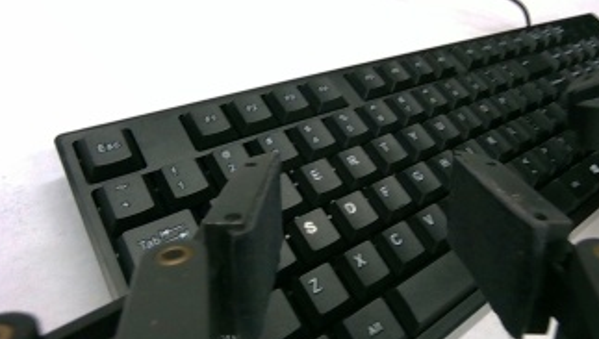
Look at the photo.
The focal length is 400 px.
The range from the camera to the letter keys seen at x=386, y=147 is 178 mm.
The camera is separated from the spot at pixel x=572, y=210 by 187 mm.
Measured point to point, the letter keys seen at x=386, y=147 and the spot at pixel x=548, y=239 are 114 mm apart.
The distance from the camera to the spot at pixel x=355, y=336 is 130 mm.
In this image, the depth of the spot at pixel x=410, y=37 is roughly 278 mm.
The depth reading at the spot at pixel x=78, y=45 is 205 mm.
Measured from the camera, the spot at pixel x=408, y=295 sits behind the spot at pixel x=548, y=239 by 75 mm.
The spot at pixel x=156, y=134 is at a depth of 159 mm.
